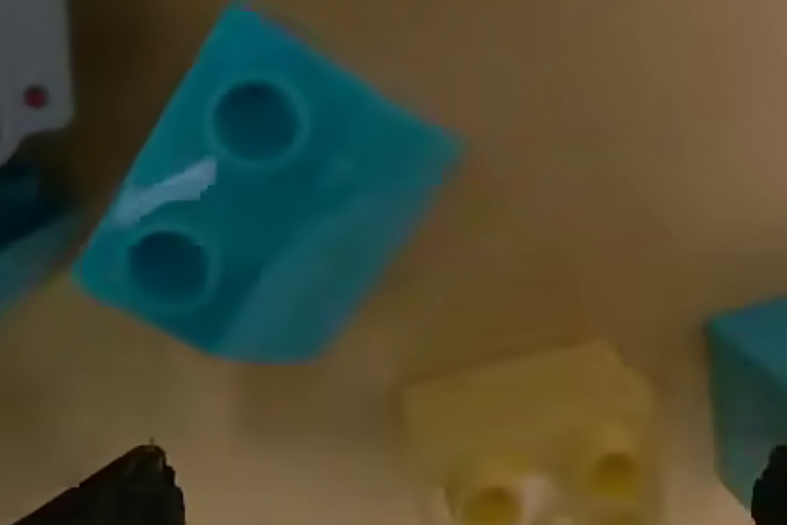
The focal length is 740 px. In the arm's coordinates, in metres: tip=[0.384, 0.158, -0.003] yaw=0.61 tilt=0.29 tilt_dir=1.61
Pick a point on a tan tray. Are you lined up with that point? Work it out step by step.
Tan tray: at (650, 46)
Spot straight below the gripper: (457, 477)
Gap right in the picture ≈ 0.030 m
Gap up in the picture ≈ 0.056 m
Picture right, in the arm's axes = (cos(yaw), sin(yaw)) = (cos(0.61), sin(0.61)) = (0.820, 0.573)
Picture up, in the arm's axes = (-sin(yaw), cos(yaw)) = (-0.573, 0.820)
Move = gap right * picture right + gap up * picture up = 0.030 * (0.820, 0.573) + 0.056 * (-0.573, 0.820) = (-0.007, 0.063) m
New position = tip + move = (0.384, 0.158) + (-0.007, 0.063) = (0.377, 0.221) m
Length of the move = sqrt((-0.007)^2 + 0.063^2) = 0.063 m
Lined up (within 0.02 m)? 0.063 >= 0.02, so no
